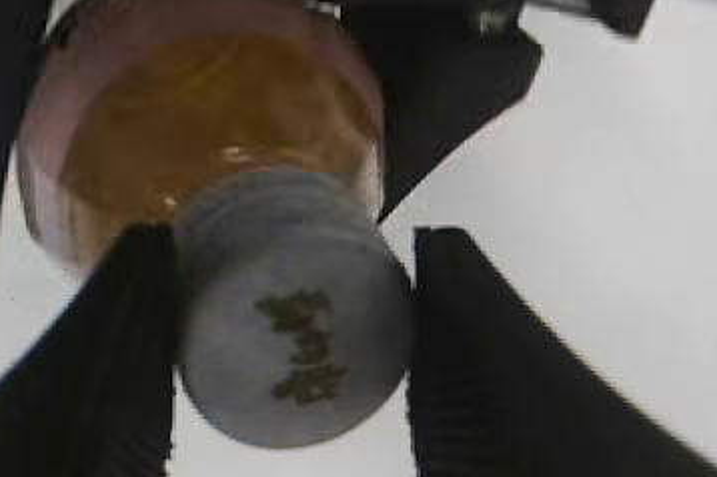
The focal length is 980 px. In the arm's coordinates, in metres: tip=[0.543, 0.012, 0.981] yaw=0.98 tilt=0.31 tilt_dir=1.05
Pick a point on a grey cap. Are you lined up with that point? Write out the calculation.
Grey cap: pixel (297, 337)
Going straight down, the gripper lands at: (298, 309)
Error right in the image: about -0.004 m
Error up in the image: about 0.004 m
Image right, in the arm's axes = (cos(yaw), sin(yaw)) = (cos(0.98), sin(0.98)) = (0.557, 0.830)
Image up, in the arm's axes = (-sin(yaw), cos(yaw)) = (-0.830, 0.557)
Move = error right * image right + error up * image up = -0.004 * (0.557, 0.830) + 0.004 * (-0.830, 0.557) = (-0.006, -0.001) m
Target = tip + move = (0.543, 0.012) + (-0.006, -0.001) = (0.537, 0.011) m
Length of the move = sqrt((-0.006)^2 + (-0.001)^2) = 0.006 m
Lined up (within 0.02 m)? 0.006 < 0.02, so yes
